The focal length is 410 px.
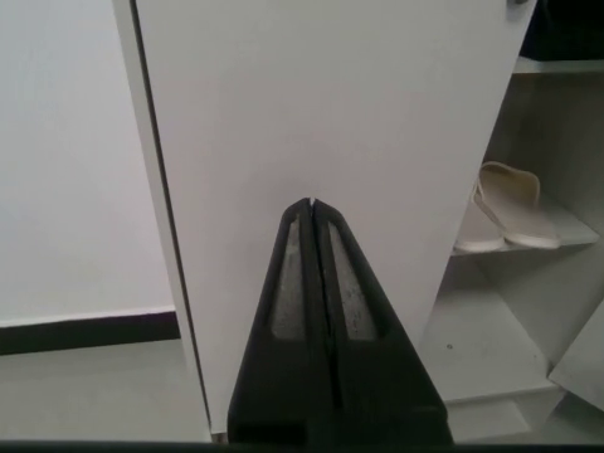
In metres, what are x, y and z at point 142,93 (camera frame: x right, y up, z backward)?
(-0.088, 0.073, -0.224)

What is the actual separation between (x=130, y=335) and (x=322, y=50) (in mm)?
638

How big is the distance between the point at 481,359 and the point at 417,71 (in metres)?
0.479

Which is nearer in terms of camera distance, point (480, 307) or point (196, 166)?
point (196, 166)

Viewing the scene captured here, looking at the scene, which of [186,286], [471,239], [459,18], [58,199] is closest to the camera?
[459,18]

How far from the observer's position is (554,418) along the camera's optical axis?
2.238 ft

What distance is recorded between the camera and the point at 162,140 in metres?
0.245

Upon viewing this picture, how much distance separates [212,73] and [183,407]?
22.98 inches

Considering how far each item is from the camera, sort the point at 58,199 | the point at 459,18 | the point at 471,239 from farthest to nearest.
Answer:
the point at 58,199 → the point at 471,239 → the point at 459,18

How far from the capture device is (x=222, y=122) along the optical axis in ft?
0.816

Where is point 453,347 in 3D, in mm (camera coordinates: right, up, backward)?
(220, -177, -610)

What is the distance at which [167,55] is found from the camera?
8.65 inches

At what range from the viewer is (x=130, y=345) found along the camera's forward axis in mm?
725

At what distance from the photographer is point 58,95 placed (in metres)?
0.476

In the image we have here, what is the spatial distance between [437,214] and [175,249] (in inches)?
8.07

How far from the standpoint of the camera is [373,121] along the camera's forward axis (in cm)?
27.3

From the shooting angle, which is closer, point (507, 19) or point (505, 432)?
point (507, 19)

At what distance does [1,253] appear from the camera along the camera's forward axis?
1.922ft

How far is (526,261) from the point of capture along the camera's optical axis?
625 mm

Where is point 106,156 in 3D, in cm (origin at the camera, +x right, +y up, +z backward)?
(-25.7, 9.2, -53.0)

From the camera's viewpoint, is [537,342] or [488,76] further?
[537,342]

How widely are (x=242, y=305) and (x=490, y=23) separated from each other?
265 millimetres

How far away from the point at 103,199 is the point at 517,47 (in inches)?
20.30
